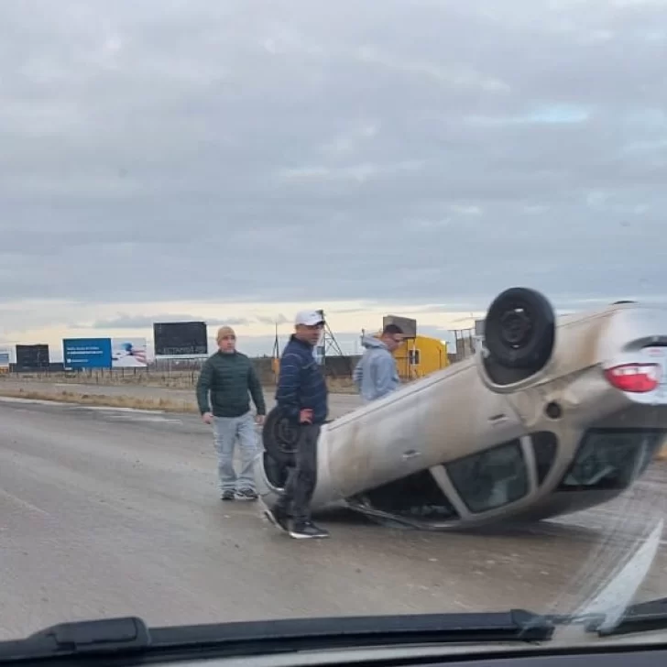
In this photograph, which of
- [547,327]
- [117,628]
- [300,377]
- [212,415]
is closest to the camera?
[117,628]

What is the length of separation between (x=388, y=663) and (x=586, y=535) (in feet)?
16.0

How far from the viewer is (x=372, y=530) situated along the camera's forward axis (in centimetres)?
879

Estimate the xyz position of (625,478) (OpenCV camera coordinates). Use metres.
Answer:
(1.92, 0.96, 7.19)

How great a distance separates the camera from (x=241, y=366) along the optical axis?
10.9m

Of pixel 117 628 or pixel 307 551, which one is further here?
pixel 307 551

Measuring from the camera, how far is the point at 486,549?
7.87m

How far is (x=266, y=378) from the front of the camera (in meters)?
48.1

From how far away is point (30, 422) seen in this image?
24.3 meters

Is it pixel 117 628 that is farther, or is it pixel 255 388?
pixel 255 388

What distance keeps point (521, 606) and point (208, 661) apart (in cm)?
354

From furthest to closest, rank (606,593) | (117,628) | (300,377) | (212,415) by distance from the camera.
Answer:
1. (212,415)
2. (300,377)
3. (606,593)
4. (117,628)

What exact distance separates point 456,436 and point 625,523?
193 centimetres

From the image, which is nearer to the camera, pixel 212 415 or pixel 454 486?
pixel 454 486

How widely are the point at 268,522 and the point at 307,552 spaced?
1331 mm

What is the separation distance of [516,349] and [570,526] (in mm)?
1661

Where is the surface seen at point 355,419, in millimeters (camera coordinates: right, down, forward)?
(168, 669, 8516)

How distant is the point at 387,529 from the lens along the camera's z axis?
878cm

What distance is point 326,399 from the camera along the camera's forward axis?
29.1 feet

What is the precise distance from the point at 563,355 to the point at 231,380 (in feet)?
15.1

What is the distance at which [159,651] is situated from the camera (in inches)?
113

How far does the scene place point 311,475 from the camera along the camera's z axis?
8664mm

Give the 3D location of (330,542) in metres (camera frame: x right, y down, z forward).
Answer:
(-0.02, 1.60, 8.35)
